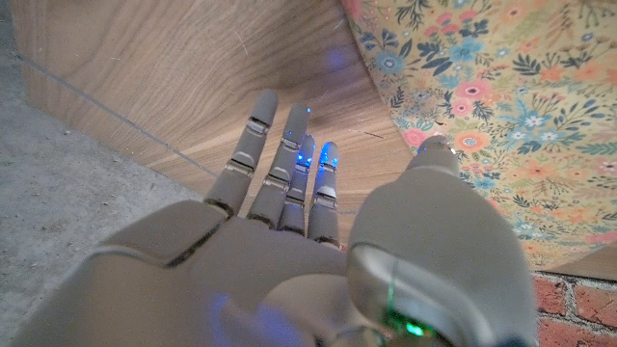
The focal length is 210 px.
point-to-point distance the paper at (501, 96)–the surface at (485, 136): 4 centimeters
the surface at (544, 102) distance to camera: 15 centimeters
the surface at (485, 136) depth estimate: 19 centimeters
estimated depth of the paper at (501, 96): 15 centimeters
camera depth of the surface at (228, 104): 25 centimeters
